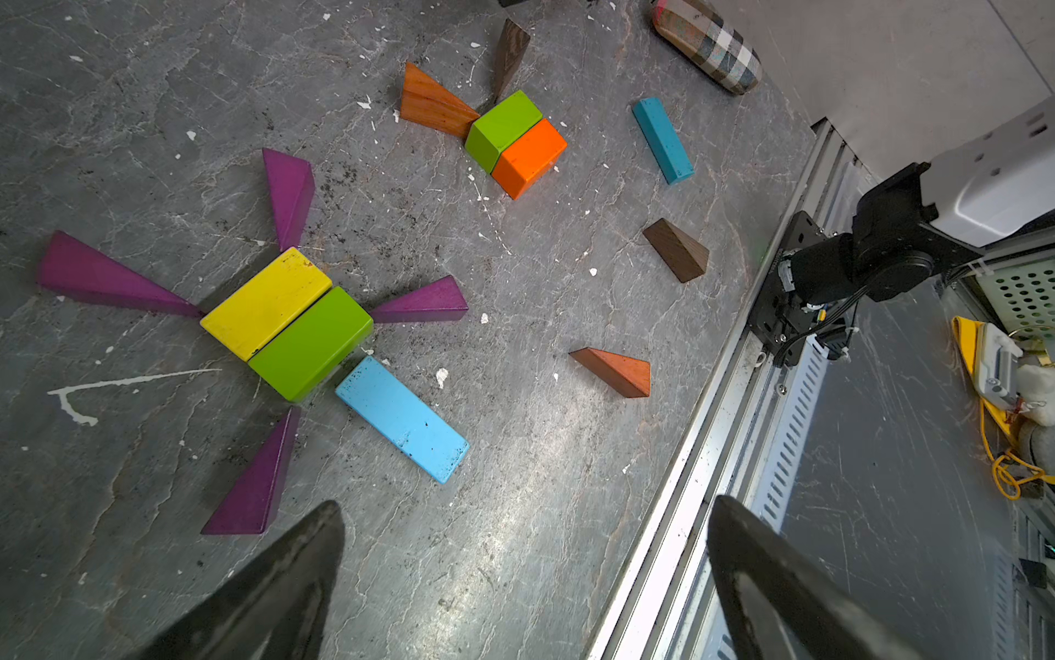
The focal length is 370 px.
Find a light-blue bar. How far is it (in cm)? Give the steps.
Pixel: (401, 417)
Endpoints: (351, 373), (458, 465)
Size in the image = sqrt((458 - 351)^2 + (465 - 373)^2) = 141 px
Actual size: about 8.6 cm
Distance from the camera = focal length * actual size / size in the image = 370 * 8.6 / 141 = 22.6 cm
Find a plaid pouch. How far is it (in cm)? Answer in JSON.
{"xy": [706, 45], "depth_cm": 44.2}
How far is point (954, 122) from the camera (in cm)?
49.6
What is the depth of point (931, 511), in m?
0.435
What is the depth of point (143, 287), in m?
0.184
